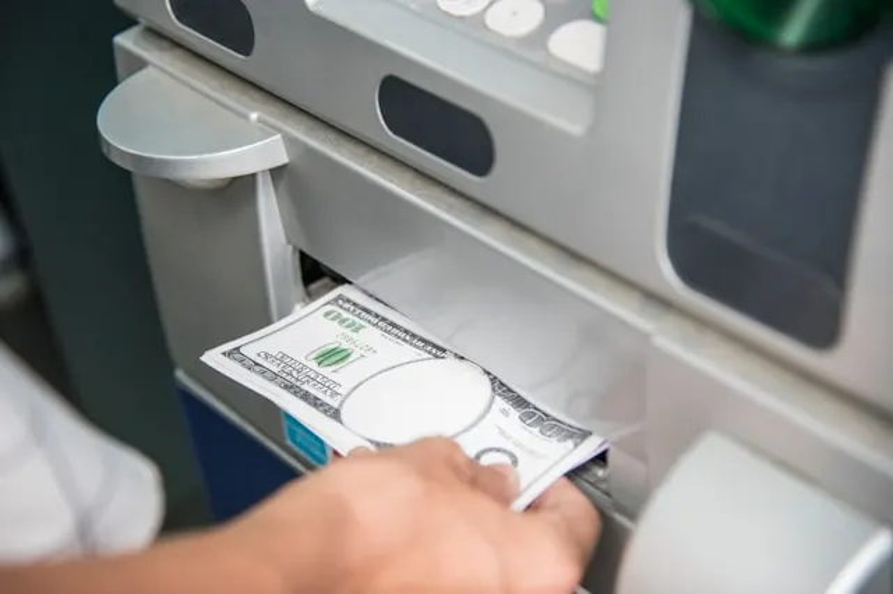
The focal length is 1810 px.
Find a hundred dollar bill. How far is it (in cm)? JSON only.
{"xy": [398, 389], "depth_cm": 74.6}
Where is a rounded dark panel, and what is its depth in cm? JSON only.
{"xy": [436, 126], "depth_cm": 69.1}
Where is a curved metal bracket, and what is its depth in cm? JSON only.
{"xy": [182, 134], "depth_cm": 77.7}
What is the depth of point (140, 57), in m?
0.829
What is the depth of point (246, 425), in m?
0.909
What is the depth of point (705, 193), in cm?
59.8
